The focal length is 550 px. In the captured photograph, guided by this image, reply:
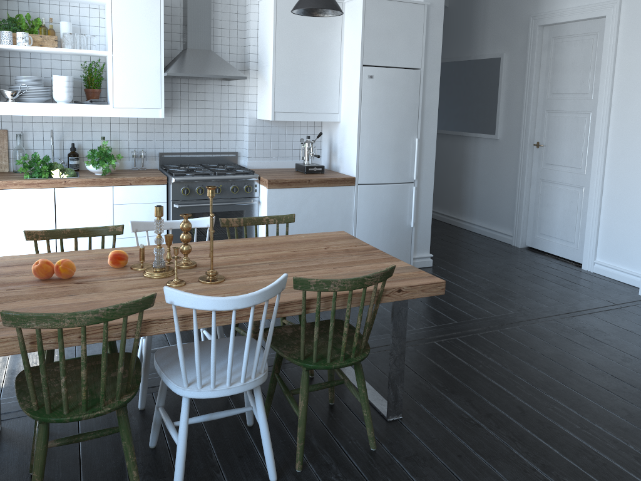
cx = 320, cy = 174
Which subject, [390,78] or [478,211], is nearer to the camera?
[390,78]

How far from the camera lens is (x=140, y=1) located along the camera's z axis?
4206 mm

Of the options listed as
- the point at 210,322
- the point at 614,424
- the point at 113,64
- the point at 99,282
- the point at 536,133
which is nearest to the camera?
the point at 210,322

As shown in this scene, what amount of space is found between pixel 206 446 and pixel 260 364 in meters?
0.51

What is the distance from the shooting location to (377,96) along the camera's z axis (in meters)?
4.62

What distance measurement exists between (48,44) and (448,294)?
3.65 metres

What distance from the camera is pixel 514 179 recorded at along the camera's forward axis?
19.9ft

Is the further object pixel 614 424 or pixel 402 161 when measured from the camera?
pixel 402 161

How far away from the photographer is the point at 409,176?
487 centimetres

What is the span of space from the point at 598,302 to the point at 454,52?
3680 millimetres

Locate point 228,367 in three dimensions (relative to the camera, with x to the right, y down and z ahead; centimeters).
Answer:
(-34, 70, 201)

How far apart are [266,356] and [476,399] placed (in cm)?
133

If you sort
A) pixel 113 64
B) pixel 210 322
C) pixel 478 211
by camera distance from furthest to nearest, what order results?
1. pixel 478 211
2. pixel 113 64
3. pixel 210 322

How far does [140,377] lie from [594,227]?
4.44 meters

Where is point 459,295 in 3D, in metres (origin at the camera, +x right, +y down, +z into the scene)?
(1.11, 0.97, 4.40)

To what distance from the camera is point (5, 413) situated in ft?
8.46

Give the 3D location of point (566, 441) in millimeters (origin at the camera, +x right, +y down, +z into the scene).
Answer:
(1115, 1212, 2503)

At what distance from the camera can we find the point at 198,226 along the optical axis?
3.09 metres

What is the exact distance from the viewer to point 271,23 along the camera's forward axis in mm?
4545

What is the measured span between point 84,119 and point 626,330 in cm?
437

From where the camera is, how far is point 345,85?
4788mm

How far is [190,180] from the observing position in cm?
425
